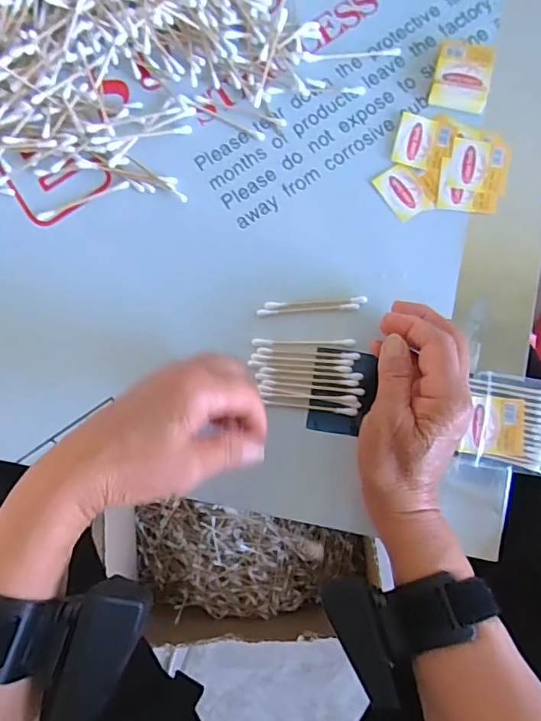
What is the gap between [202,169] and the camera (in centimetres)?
39.0

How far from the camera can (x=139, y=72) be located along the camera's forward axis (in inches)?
15.54

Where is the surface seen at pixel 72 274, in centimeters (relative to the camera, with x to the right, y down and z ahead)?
(-14.9, -6.5, 38.7)

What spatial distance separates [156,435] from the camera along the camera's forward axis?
0.265 meters

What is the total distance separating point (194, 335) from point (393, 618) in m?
0.226

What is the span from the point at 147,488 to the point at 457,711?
19.4 centimetres

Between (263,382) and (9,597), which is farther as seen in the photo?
(263,382)

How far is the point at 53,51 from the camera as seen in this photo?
0.377m

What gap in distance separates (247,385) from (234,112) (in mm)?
222

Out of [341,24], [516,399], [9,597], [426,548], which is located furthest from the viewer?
[341,24]

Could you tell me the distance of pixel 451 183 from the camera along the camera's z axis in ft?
1.246

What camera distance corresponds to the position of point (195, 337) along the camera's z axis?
0.378m

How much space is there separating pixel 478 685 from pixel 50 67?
48.2 centimetres

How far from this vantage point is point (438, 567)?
0.945ft

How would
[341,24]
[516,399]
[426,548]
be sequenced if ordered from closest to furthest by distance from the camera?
[426,548], [516,399], [341,24]

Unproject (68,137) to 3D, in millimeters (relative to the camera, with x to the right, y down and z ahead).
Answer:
(-152, -167, 385)

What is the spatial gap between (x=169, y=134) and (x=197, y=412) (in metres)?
0.234

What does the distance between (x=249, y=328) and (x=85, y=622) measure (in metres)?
0.211

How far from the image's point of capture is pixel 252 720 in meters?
0.774

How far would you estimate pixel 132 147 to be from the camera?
1.270 feet

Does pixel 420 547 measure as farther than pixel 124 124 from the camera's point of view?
No

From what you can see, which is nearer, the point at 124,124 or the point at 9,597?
the point at 9,597

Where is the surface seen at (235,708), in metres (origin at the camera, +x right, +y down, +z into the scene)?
(-0.053, 0.526, 0.776)
